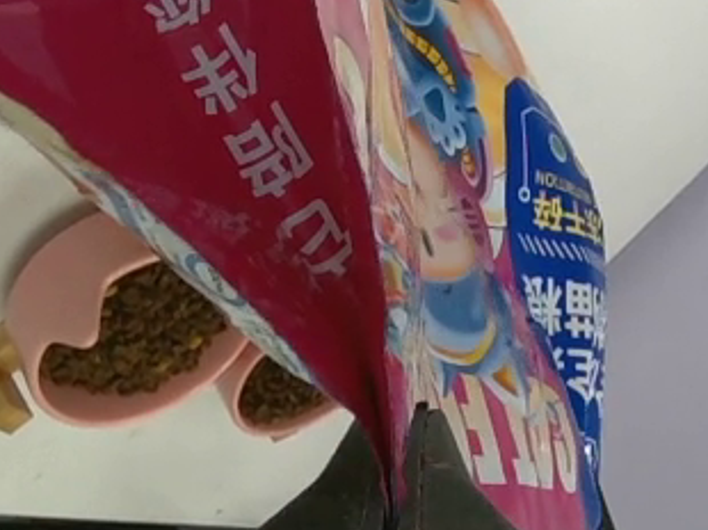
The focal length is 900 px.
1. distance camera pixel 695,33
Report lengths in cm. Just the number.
68.6
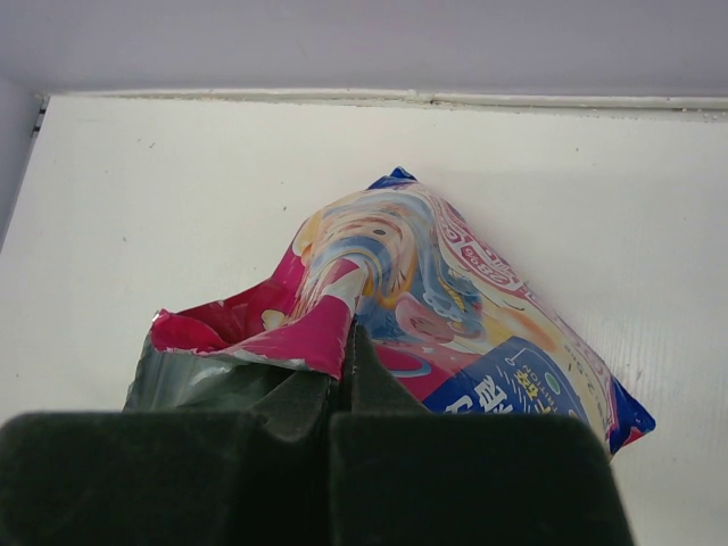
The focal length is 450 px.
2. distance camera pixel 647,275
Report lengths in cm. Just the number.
39.7
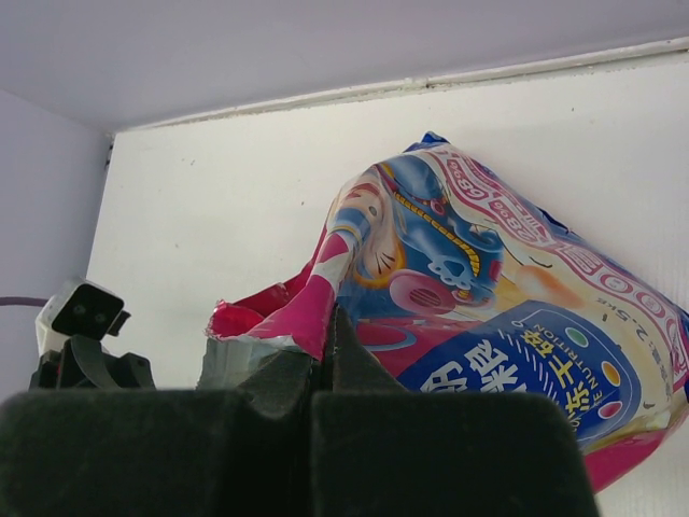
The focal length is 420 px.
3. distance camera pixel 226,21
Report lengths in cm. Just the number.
45.0
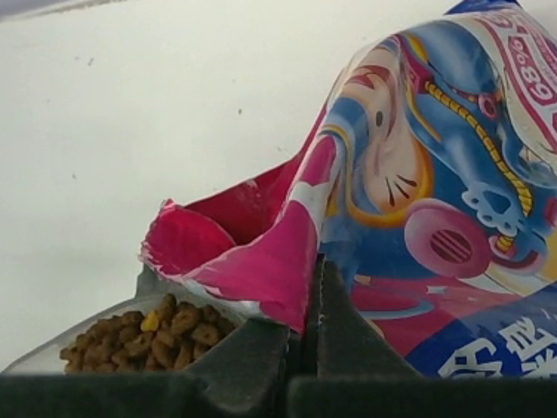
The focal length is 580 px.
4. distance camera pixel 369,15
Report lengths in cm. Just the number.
49.3
